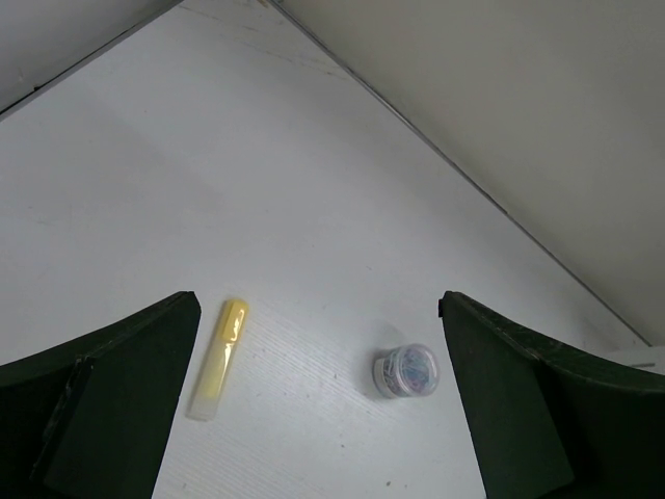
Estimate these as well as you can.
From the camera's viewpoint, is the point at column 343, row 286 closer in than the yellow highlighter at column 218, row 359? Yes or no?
no
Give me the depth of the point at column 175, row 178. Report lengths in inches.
roughly 17 in
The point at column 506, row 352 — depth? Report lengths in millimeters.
roughly 95 mm
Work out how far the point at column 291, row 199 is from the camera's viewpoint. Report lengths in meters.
roughly 0.51 m
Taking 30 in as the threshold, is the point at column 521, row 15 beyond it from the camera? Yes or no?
no
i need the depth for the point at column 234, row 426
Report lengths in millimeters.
roughly 389 mm
